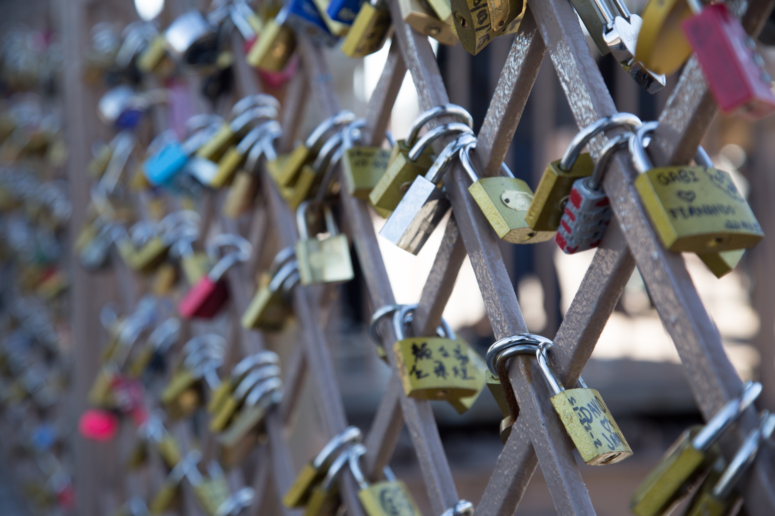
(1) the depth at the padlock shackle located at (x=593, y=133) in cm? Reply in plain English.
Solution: It's 40.9 cm away.
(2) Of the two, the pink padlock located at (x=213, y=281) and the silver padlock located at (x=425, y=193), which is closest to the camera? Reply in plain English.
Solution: That's the silver padlock.
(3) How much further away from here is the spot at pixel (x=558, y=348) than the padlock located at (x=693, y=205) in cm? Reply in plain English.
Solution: About 6.3 cm further away.
